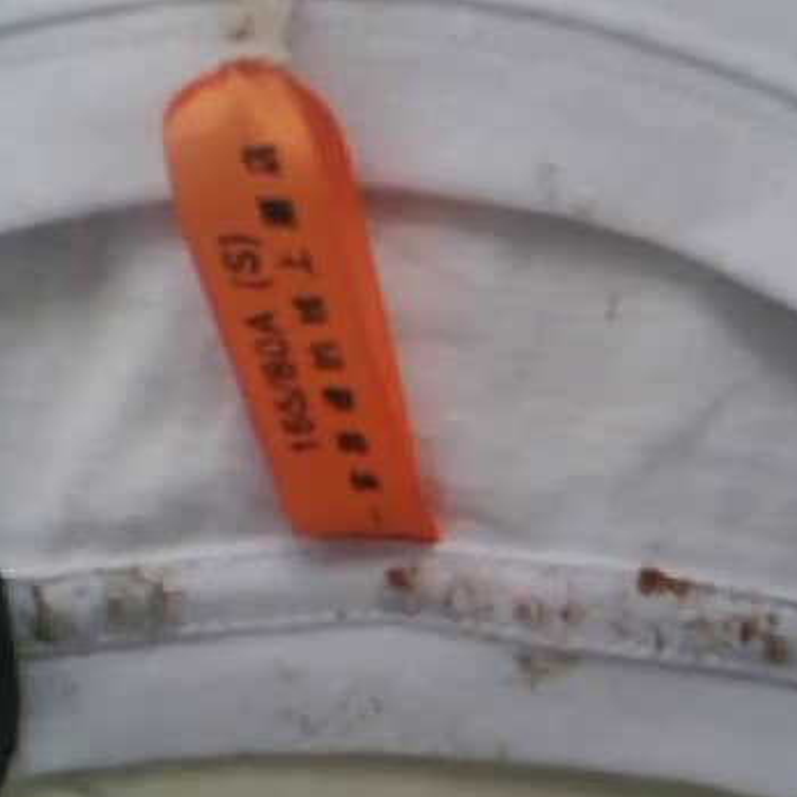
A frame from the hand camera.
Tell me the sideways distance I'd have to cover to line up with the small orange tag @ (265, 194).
1.6 cm left.
